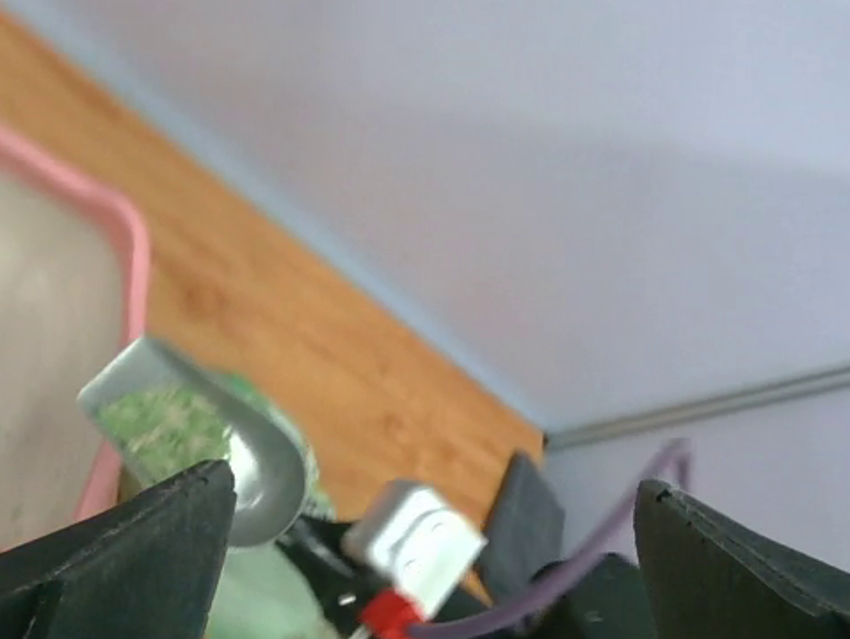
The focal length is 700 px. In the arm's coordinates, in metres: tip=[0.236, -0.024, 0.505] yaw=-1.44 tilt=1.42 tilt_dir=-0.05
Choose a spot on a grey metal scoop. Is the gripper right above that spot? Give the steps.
Grey metal scoop: pixel (264, 456)
Going straight down, the gripper lands: left of the image
Gap right in the image ≈ 0.129 m
Gap up in the image ≈ 0.109 m
Image right, in the arm's axes = (cos(yaw), sin(yaw)) = (cos(-1.44), sin(-1.44)) = (0.130, -0.991)
Image up, in the arm's axes = (-sin(yaw), cos(yaw)) = (0.991, 0.130)
Move = gap right · image right + gap up · image up = 0.129 · (0.130, -0.991) + 0.109 · (0.991, 0.130) = (0.125, -0.114) m
New position = tip + move = (0.236, -0.024) + (0.125, -0.114) = (0.361, -0.138) m
Distance to move = √(0.125² + (-0.114)²) = 0.169 m
Lined up (within 0.02 m)? 0.169 ≥ 0.02, so no
